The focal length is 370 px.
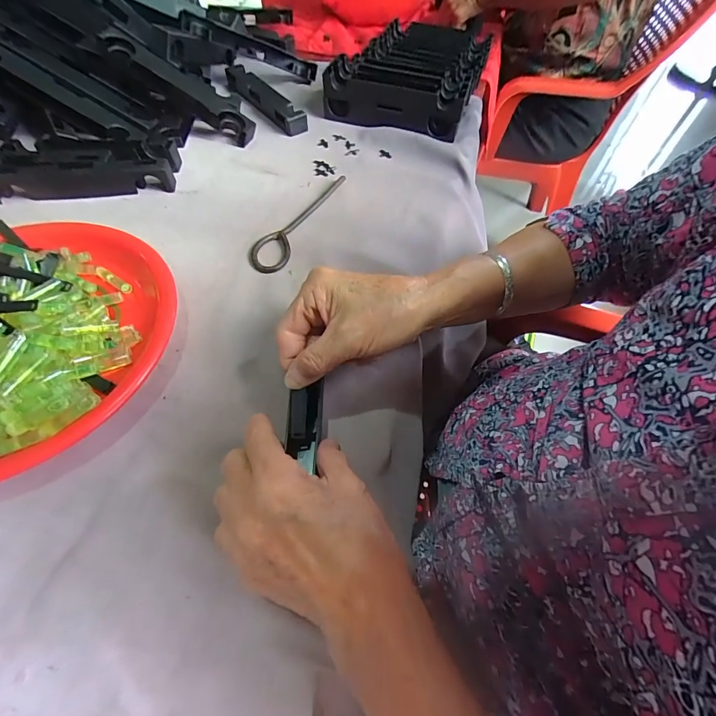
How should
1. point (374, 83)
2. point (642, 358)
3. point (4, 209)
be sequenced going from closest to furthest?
point (642, 358) < point (4, 209) < point (374, 83)

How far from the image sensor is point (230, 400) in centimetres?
29.6

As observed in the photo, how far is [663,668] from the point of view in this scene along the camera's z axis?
0.16 m

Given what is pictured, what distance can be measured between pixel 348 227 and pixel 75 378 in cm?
30.2

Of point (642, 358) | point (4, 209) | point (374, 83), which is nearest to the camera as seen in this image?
point (642, 358)

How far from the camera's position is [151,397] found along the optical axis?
0.988 feet

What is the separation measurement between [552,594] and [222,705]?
0.20 meters

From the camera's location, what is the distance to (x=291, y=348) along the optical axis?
10.43 inches

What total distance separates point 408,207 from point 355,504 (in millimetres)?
373

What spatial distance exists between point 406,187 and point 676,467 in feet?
1.35

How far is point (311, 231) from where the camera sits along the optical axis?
413 mm

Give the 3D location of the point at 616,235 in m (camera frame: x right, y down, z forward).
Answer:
(0.209, -0.099, 0.298)

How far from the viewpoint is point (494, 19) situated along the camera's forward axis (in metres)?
0.77

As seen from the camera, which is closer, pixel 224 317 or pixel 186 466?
pixel 186 466

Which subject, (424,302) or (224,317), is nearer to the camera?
(424,302)

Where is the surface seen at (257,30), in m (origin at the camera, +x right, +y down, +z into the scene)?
(-0.181, -0.588, 0.662)

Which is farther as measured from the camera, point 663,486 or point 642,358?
point 642,358

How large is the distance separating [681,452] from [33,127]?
28.43 inches

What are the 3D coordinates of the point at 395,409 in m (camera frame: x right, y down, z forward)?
(0.031, 0.042, 0.305)

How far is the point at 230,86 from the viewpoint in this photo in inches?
22.38

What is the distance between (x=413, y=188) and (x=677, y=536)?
1.413 feet

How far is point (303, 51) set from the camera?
0.67 meters

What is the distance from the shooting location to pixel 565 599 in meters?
0.22
